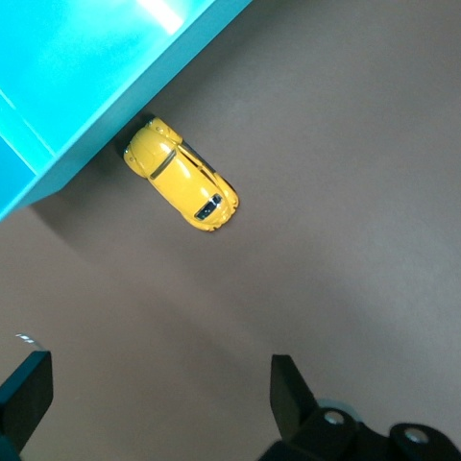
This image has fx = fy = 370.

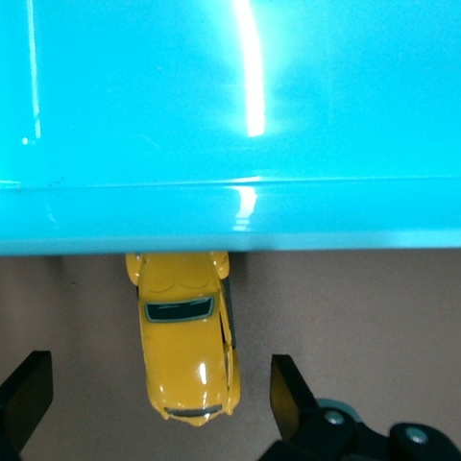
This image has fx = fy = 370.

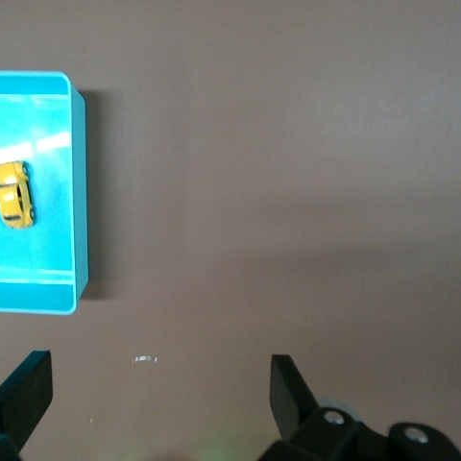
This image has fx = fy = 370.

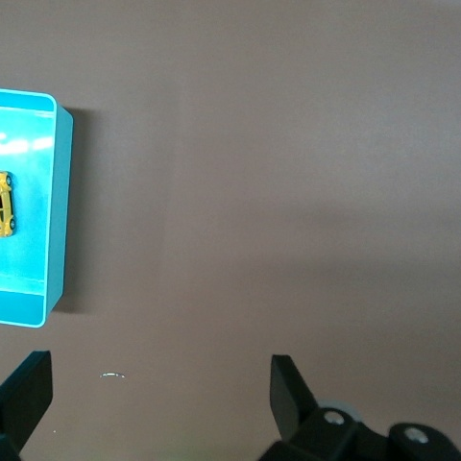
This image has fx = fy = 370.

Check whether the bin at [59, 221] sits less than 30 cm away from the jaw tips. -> no
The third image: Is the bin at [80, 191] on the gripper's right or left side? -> left
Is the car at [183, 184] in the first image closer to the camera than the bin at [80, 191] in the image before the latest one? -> yes
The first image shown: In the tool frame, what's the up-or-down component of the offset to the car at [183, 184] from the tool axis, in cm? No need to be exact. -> up by 9
